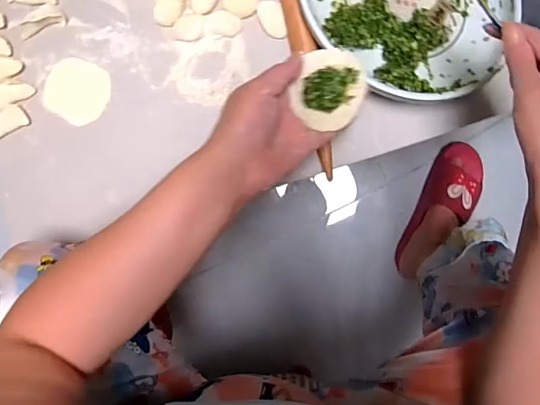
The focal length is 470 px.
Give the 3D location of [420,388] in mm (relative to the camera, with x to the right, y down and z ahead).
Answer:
(161, 189, 442)

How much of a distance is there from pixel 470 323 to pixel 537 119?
23.8cm

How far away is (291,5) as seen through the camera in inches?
18.30

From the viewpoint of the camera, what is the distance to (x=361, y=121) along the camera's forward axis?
473 millimetres

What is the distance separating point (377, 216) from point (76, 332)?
2.065ft

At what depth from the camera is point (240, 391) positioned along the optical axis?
476 millimetres

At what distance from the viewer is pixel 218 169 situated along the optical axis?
342mm

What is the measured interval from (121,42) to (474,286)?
51.0 cm

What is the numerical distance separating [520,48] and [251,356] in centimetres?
71.2

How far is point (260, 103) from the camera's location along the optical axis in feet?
1.132

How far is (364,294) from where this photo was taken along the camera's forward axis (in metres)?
0.841

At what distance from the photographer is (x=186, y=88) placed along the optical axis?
1.619 feet

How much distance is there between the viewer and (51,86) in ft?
1.636

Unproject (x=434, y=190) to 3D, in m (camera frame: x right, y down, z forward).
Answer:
(0.289, -0.017, 0.792)

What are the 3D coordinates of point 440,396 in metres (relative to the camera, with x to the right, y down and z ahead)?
(0.178, 0.191, 0.422)

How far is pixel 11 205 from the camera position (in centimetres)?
50.7
